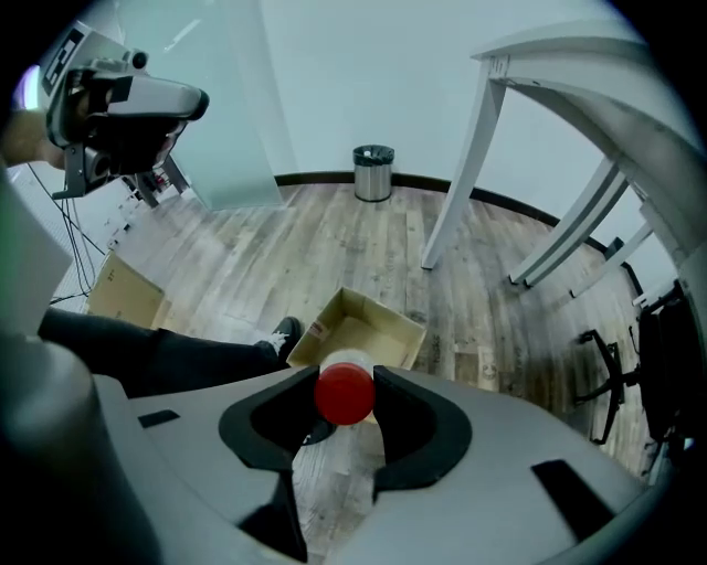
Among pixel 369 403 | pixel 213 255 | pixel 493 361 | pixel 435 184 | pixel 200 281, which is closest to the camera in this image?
pixel 369 403

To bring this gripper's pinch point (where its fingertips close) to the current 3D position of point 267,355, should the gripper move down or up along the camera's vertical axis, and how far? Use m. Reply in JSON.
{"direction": "down", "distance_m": 0.159}

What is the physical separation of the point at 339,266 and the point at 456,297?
53.1 cm

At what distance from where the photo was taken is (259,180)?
0.908 m

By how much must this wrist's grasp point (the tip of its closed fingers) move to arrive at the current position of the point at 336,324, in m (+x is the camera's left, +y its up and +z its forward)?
(0.046, -0.095, 0.496)

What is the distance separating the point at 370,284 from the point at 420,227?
0.456m

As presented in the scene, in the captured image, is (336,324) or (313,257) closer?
(336,324)

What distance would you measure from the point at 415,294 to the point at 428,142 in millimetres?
933

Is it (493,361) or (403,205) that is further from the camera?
(403,205)

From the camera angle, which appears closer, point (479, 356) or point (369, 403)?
point (369, 403)

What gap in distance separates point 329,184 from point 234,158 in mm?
681

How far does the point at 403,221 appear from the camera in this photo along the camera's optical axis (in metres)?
0.884

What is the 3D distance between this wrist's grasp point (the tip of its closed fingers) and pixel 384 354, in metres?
0.487

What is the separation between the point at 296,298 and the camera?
27.20 inches

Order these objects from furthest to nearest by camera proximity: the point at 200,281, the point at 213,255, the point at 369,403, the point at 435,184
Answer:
1. the point at 435,184
2. the point at 213,255
3. the point at 200,281
4. the point at 369,403

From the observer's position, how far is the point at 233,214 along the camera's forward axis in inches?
42.90

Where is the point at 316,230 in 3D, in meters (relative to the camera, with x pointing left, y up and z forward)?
(0.190, 0.305, 0.894)

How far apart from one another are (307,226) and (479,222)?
3.490 feet

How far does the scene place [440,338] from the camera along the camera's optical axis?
0.565 meters

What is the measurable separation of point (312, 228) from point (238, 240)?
49.8 cm

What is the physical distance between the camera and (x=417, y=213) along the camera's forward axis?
0.914m

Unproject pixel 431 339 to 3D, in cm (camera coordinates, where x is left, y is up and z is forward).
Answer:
(-29.8, -20.2, 56.7)

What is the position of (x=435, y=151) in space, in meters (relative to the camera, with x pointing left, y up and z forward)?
(-0.532, 0.834, 0.815)

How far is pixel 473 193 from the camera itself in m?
0.958

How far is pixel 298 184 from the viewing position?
1.197 m

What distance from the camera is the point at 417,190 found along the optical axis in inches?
41.13

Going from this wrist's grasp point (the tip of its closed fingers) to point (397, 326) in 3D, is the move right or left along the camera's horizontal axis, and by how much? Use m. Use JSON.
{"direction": "right", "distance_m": 0.151}
